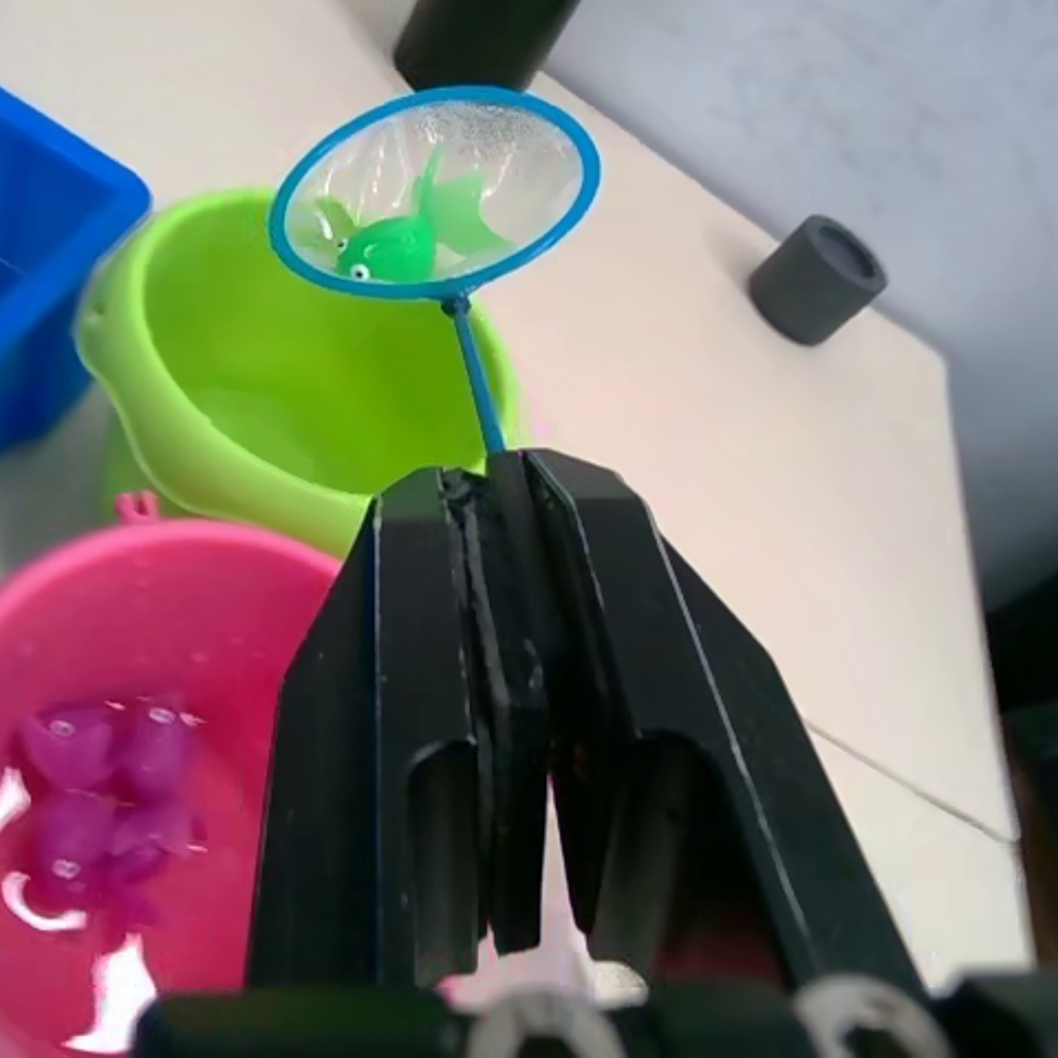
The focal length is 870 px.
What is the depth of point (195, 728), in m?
0.23
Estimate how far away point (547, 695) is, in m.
0.06
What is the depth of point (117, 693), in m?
0.22
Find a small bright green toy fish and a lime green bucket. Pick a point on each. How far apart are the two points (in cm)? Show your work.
Small bright green toy fish: at (397, 247), depth ~ 20.3 cm
Lime green bucket: at (274, 397), depth ~ 29.7 cm
Gap in the image plane ~ 4.9 cm
Depth gap = 29.7 - 20.3 = 9.4 cm
Distance = sqrt(gap in the image plane**2 + depth gap**2) = sqrt(4.9**2 + 9.4**2) = 10.6 cm
